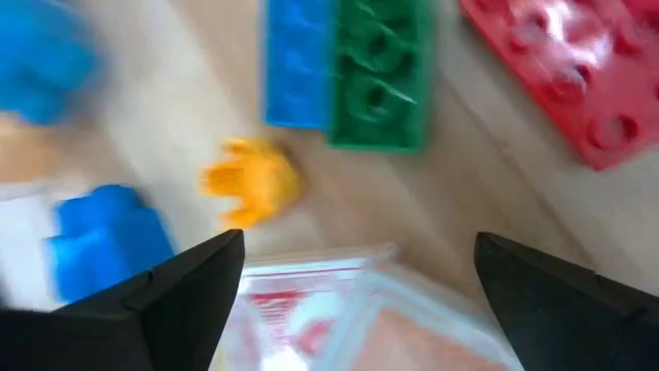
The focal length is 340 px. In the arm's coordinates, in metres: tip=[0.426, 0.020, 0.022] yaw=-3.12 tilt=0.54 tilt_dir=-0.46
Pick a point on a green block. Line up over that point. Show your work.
Green block: at (378, 71)
Where the gripper would land: (386, 227)
Error right in the picture ≈ 0.004 m
Error up in the picture ≈ 0.054 m
Picture right, in the arm's axes = (cos(yaw), sin(yaw)) = (cos(-3.12), sin(-3.12)) = (-1.000, -0.022)
Picture up, in the arm's axes = (-sin(yaw), cos(yaw)) = (0.022, -1.000)
Move = error right × picture right + error up × picture up = 0.004 × (-1.000, -0.022) + 0.054 × (0.022, -1.000) = (-0.003, -0.054) m
Goal = tip + move = (0.426, 0.020) + (-0.003, -0.054) = (0.423, -0.034) m
Distance to move = √((-0.003)² + (-0.054)²) = 0.054 m
Lined up to begin with (within 0.02 m)? 0.054 ≥ 0.02, so no
